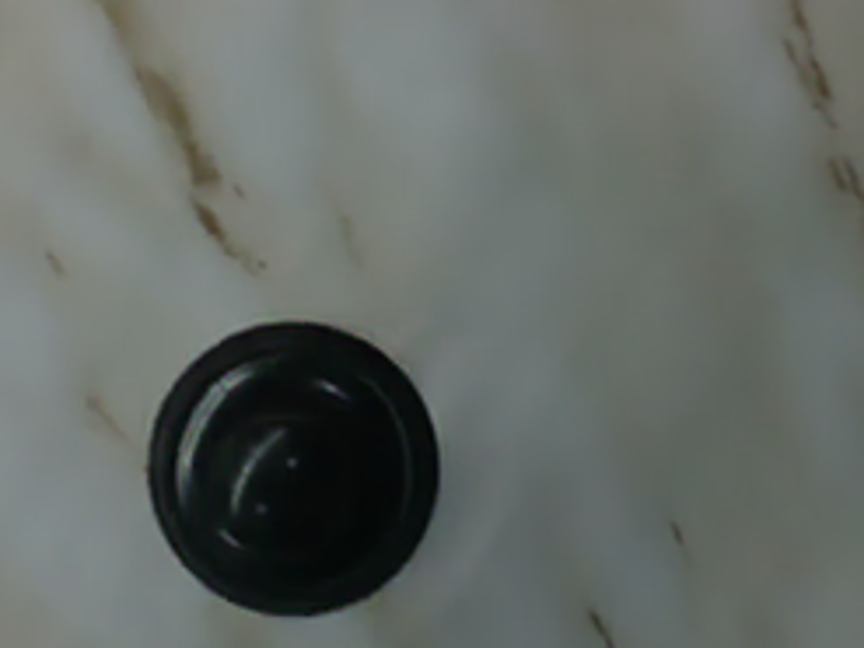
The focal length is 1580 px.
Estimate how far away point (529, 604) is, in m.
0.455
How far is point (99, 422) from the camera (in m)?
0.462
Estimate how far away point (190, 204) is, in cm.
46.5
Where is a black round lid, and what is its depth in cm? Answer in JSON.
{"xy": [292, 446], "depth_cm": 31.2}
